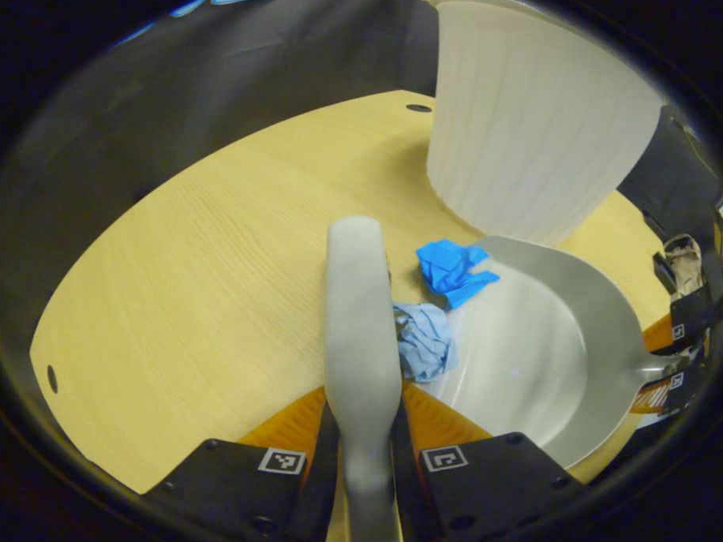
Is point column 272, row 156 nearer than 60cm to the camera or not? Yes or no?
=> Yes.
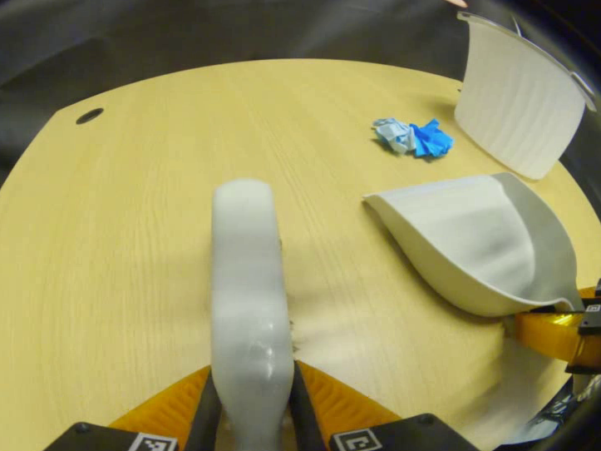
Is point column 287, row 60 nearer than 20cm to the camera or not? Yes or no?
=> No.
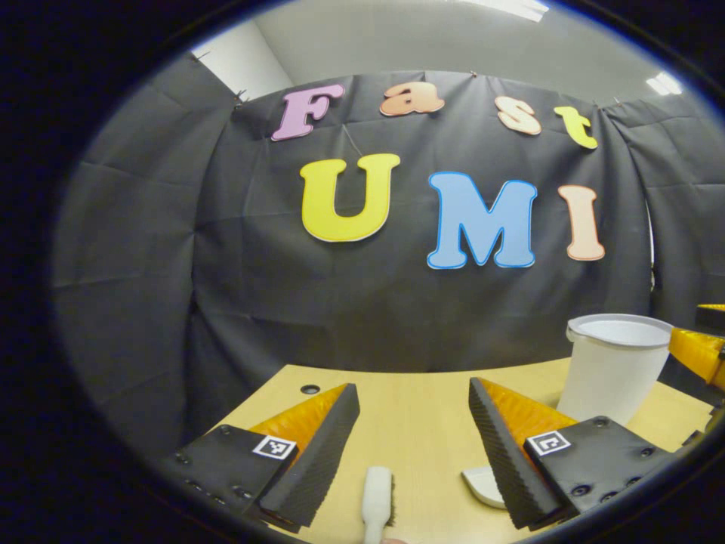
Is point column 336, row 407 nearer than 4cm to the camera or not? Yes or no?
=> No.
